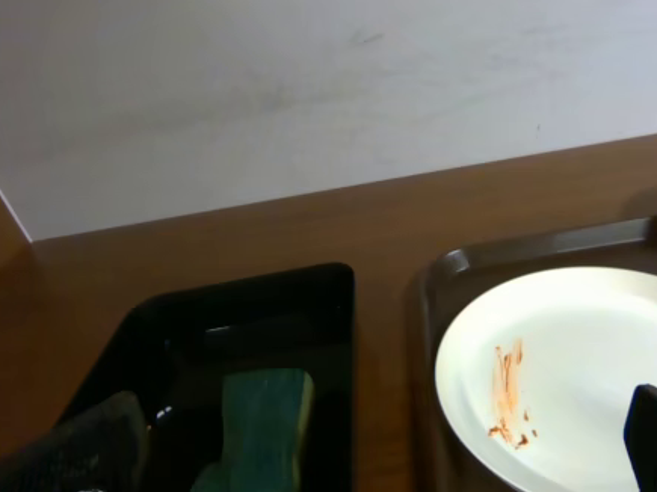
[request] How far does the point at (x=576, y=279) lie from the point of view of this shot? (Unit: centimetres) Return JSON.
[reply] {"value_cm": 33.5}
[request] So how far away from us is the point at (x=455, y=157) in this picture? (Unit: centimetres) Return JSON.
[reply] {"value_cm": 60.4}
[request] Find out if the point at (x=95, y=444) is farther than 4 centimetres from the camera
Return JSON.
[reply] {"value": true}
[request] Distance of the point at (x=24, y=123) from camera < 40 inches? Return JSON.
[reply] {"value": true}
